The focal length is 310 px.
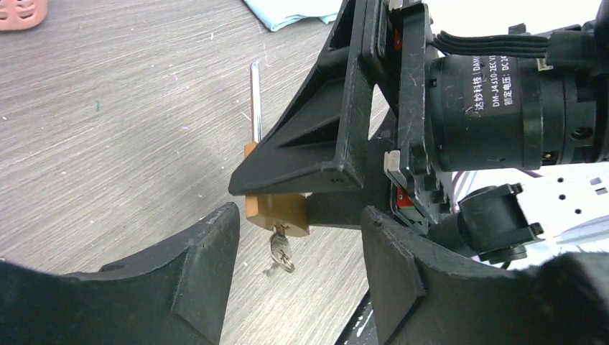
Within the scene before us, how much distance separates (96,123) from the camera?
31.2 centimetres

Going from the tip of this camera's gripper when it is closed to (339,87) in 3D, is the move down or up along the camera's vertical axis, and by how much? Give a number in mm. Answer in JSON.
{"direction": "up", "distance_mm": 59}

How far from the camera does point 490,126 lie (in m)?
0.123

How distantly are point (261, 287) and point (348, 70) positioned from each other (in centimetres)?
25.9

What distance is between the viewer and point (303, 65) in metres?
0.511

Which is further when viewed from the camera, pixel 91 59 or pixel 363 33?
pixel 91 59

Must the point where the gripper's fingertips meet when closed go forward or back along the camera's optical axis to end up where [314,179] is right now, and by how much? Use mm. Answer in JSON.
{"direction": "back", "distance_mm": 22}

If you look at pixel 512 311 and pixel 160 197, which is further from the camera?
pixel 160 197

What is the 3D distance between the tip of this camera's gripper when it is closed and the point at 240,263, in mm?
197

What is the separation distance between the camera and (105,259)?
266 millimetres

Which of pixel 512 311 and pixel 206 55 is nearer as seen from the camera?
pixel 512 311

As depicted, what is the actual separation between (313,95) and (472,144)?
75 millimetres

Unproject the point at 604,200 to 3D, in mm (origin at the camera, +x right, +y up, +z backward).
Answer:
(295, -25, -302)

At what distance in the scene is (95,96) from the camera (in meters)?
0.322

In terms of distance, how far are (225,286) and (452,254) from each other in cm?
8.3

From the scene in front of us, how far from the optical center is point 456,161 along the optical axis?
0.139 metres

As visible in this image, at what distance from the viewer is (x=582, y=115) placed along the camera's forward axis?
0.356 feet

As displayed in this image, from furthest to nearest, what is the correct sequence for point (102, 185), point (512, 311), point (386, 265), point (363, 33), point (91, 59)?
point (91, 59)
point (102, 185)
point (363, 33)
point (386, 265)
point (512, 311)

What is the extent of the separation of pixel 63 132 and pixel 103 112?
1.66 inches

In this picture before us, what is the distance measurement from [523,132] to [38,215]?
34.1cm

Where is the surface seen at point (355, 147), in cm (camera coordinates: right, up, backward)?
(2.0, 1.0, -12.0)

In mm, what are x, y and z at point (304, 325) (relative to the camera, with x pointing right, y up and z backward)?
(0, -158, -323)

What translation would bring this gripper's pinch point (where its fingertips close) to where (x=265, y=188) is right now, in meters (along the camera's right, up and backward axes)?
(-0.017, 0.011, -0.005)

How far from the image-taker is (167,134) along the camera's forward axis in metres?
0.344

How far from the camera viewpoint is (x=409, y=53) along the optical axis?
13.5cm

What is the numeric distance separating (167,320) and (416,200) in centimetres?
10.5

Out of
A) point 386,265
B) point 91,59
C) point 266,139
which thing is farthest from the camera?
point 91,59
